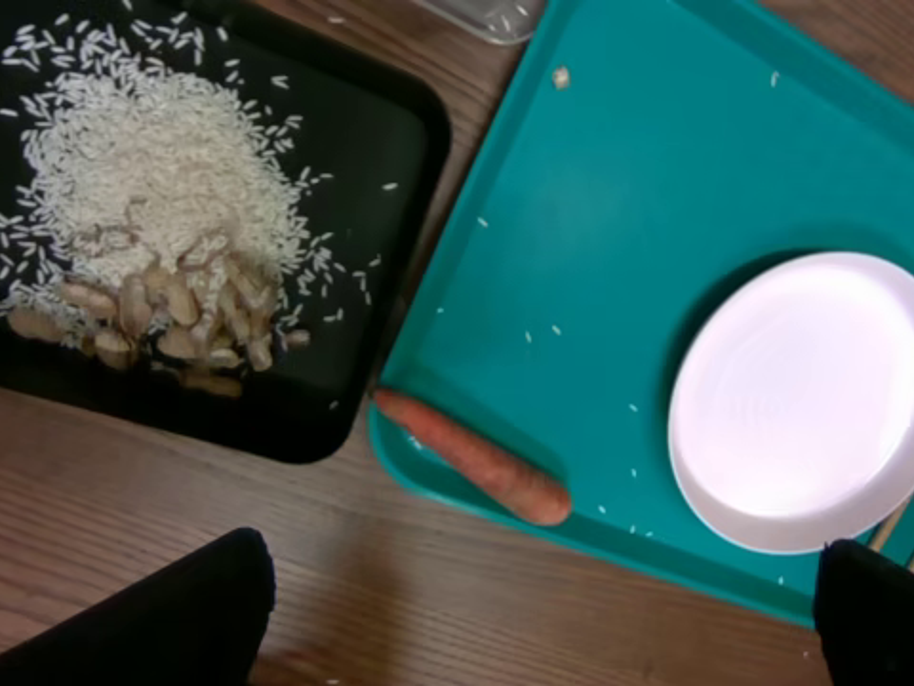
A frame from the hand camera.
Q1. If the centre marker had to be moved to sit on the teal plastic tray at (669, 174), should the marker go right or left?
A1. Right.

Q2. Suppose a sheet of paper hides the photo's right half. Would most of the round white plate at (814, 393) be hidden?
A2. Yes.

